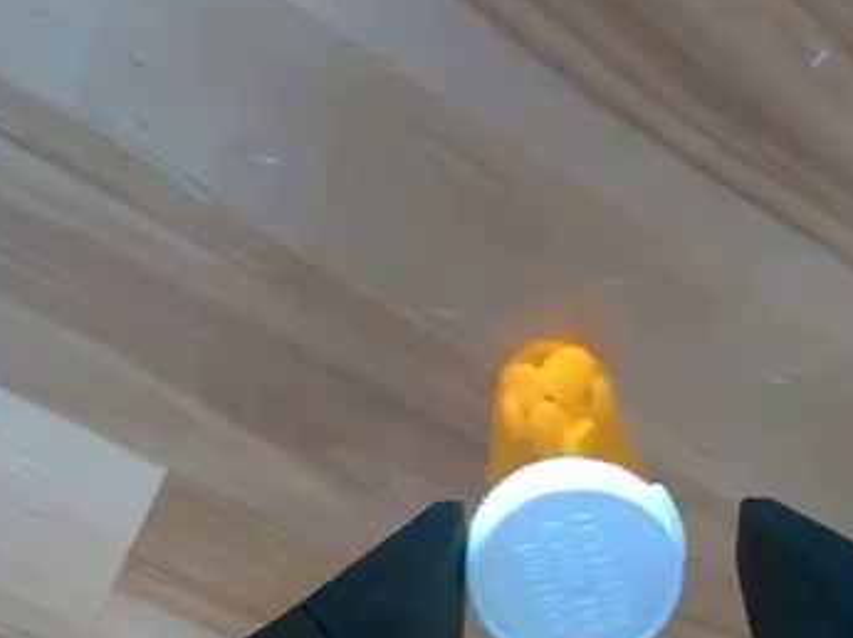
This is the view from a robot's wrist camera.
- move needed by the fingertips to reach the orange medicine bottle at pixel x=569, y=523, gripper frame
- Left by 0.007 m, up by 0.008 m and back by 0.012 m
